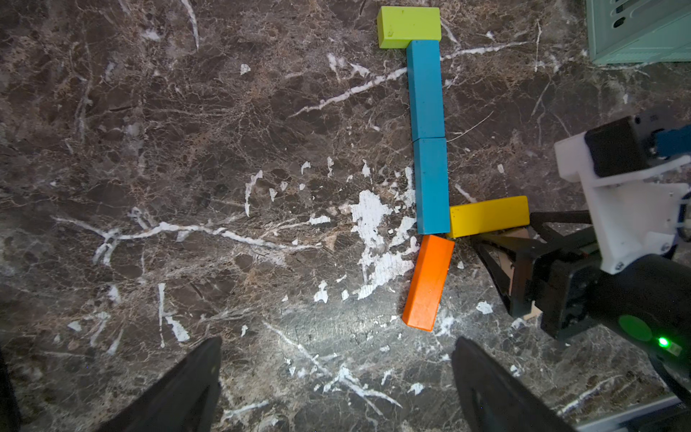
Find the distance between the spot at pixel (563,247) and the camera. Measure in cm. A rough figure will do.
18 cm
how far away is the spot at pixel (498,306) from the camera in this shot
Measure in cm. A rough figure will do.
28 cm
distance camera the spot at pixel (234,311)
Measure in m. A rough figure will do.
0.23 m
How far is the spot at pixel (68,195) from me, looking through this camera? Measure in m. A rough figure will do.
0.21 m
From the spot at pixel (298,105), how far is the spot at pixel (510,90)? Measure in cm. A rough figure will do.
24 cm
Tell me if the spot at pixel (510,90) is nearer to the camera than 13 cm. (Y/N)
N
